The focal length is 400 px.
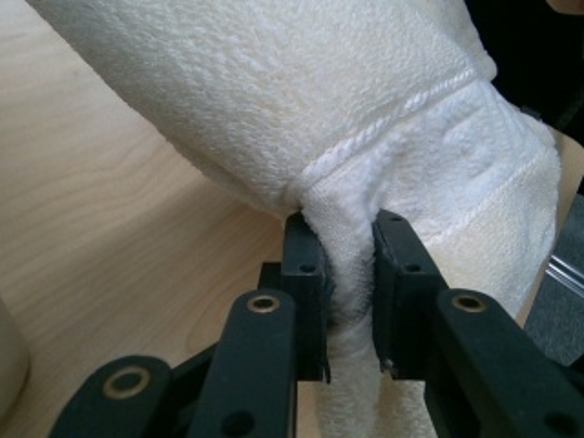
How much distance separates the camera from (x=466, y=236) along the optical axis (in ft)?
0.39

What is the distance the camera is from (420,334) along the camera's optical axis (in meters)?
0.08

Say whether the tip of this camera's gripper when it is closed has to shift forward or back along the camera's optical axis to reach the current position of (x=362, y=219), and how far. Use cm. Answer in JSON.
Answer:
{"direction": "back", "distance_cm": 1.9}

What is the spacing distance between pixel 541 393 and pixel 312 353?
0.04 metres

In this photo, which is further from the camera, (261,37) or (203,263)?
(203,263)

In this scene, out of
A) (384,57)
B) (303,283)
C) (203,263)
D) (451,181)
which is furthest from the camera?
(203,263)

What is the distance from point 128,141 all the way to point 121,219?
0.07 metres

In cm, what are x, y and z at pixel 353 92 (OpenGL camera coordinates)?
(1.5, 3.1, -9.8)

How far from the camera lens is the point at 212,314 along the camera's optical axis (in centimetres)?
20.1

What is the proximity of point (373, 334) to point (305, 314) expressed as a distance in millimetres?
22

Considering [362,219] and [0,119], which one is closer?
[362,219]

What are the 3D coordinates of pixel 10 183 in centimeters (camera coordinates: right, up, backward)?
(-15.9, 2.0, -22.7)

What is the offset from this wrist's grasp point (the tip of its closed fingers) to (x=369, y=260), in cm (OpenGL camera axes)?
(0.6, -0.2, 2.0)

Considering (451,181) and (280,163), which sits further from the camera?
(451,181)

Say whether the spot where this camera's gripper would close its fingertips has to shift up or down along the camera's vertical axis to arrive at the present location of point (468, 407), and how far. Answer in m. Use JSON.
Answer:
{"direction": "down", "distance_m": 0.024}

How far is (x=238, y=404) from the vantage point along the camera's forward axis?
5.0cm

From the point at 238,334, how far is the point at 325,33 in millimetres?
71

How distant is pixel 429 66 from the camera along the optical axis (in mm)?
106

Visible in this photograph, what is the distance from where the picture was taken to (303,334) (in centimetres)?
7.8

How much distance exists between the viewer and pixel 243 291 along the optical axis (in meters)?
0.21

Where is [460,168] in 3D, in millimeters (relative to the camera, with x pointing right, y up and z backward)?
(53, 16, -122)

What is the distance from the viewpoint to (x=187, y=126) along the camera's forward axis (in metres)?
0.09

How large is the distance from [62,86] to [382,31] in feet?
0.88

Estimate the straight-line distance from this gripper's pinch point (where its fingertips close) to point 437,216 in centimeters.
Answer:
3.3

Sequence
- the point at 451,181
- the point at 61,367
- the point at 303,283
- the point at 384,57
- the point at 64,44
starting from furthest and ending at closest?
the point at 64,44 → the point at 61,367 → the point at 451,181 → the point at 384,57 → the point at 303,283

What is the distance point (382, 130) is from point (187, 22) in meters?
0.05

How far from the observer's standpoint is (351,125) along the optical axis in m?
0.10
